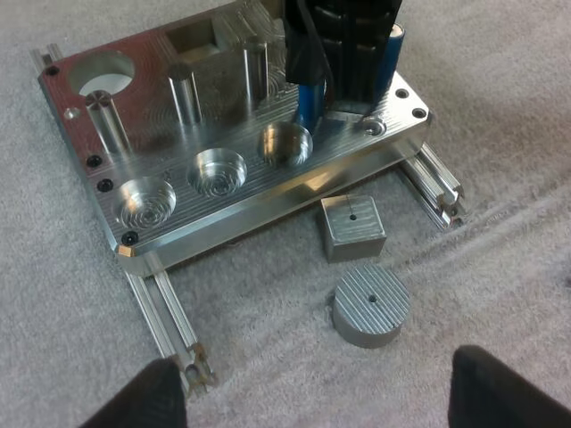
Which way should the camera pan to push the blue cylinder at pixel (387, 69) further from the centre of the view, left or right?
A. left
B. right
A. left
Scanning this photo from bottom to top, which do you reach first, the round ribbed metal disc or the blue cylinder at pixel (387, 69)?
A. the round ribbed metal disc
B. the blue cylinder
A. the round ribbed metal disc
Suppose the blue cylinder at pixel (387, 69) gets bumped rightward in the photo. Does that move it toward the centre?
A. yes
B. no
B. no
